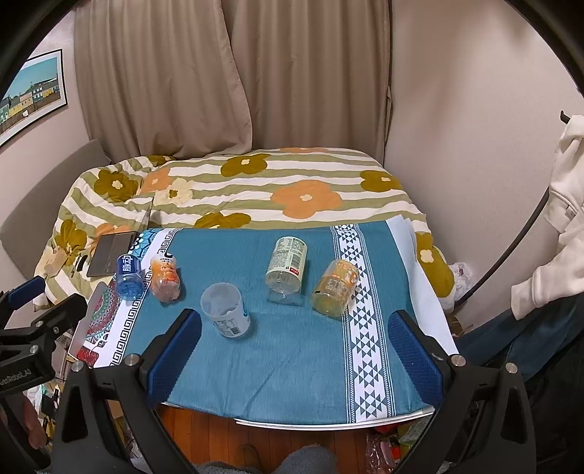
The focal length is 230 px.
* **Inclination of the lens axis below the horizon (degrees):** 42°
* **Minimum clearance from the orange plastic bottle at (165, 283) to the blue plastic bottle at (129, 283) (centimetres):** 3.3 cm
